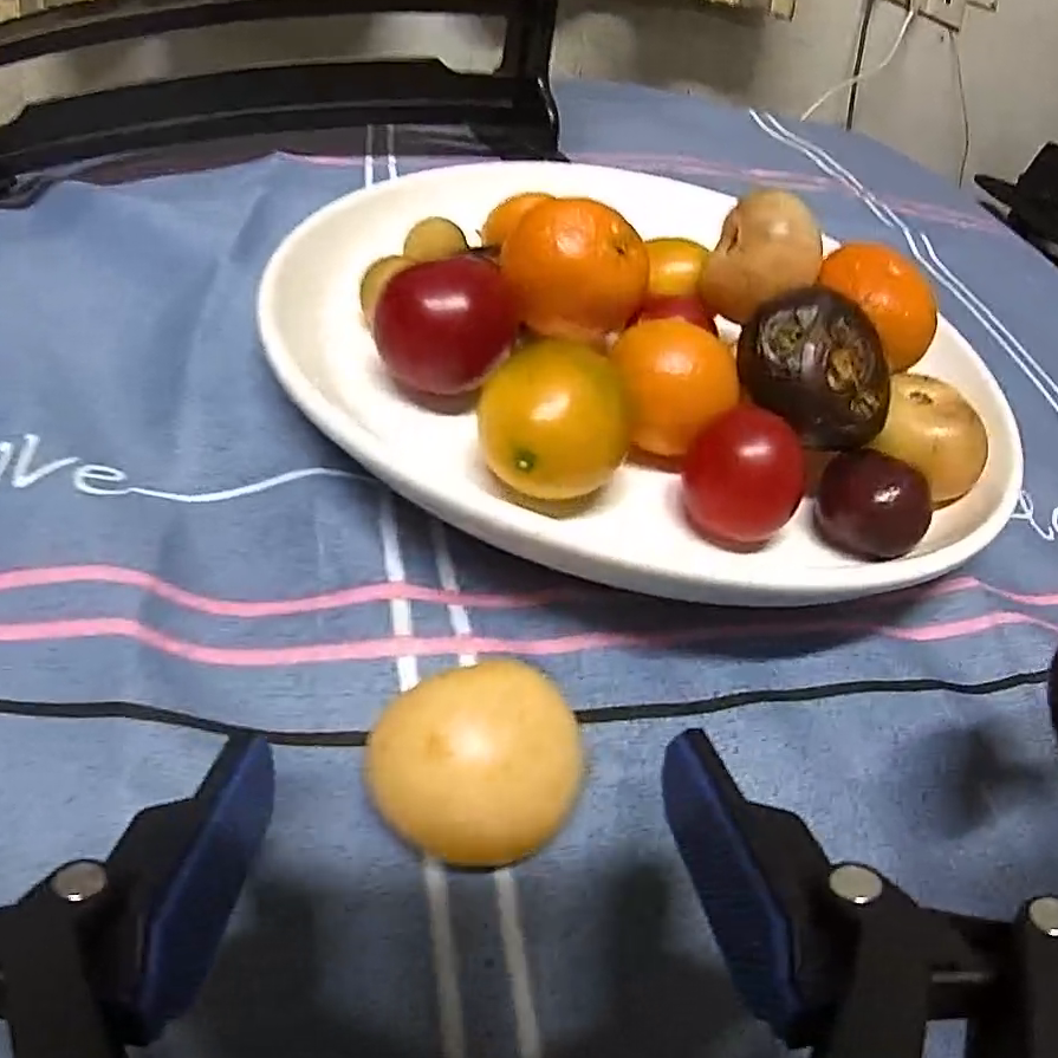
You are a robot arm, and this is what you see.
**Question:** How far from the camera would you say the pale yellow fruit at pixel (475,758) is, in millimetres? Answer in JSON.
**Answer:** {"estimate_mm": 115}

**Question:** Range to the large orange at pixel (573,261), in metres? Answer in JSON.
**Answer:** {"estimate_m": 0.196}

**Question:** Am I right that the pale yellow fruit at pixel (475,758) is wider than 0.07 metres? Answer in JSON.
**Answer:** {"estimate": false}

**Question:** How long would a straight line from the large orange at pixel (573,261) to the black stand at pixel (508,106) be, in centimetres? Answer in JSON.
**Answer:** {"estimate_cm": 23.7}

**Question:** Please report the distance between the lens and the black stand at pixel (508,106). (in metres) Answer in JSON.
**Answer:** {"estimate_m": 0.361}

